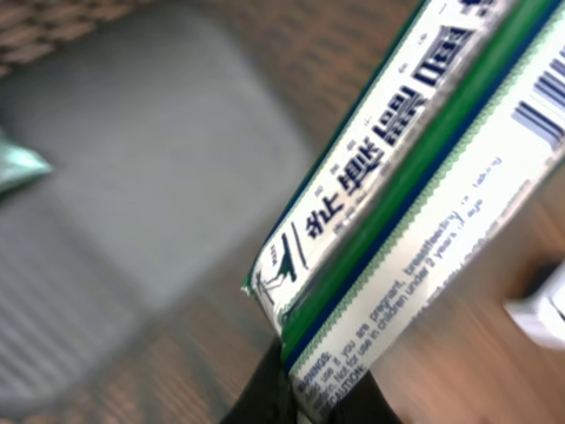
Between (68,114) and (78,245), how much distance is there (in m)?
0.108

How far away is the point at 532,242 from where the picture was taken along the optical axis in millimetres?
553

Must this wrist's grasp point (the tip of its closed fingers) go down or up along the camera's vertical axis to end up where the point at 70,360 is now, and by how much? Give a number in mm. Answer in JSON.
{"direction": "down", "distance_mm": 88}

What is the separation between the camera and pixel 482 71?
0.060 m

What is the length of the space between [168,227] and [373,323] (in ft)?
1.015

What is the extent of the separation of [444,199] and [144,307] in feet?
1.090

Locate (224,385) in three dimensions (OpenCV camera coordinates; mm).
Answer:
(-56, 169, 377)

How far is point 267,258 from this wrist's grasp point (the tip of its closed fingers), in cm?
2.5

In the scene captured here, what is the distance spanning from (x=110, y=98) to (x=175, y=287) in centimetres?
17.3

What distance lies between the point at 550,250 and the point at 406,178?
2.122 ft

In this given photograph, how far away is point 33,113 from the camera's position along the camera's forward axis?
32.0cm

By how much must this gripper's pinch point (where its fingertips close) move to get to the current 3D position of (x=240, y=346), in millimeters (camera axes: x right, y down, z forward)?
(-49, 101, 292)

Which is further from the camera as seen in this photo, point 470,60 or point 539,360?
point 539,360

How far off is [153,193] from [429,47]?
1.014ft

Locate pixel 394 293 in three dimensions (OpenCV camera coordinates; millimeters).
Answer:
(19, 14, 62)

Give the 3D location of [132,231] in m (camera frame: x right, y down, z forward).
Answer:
(-0.128, 0.017, 0.341)

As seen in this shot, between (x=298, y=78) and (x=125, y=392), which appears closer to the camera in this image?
(x=125, y=392)

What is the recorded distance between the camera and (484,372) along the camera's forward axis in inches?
20.20

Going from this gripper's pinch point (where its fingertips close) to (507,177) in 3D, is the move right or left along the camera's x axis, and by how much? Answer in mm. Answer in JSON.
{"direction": "right", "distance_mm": 26}

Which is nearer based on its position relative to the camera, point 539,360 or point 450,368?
point 450,368

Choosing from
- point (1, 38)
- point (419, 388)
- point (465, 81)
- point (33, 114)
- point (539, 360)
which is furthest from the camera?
point (539, 360)

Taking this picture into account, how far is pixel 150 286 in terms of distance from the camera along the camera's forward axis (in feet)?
1.133

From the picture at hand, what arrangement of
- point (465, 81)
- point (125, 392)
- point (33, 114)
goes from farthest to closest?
point (125, 392) → point (33, 114) → point (465, 81)

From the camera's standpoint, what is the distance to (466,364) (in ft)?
1.650

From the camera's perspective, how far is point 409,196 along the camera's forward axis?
6.3cm

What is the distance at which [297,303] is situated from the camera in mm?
79

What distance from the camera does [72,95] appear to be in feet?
1.078
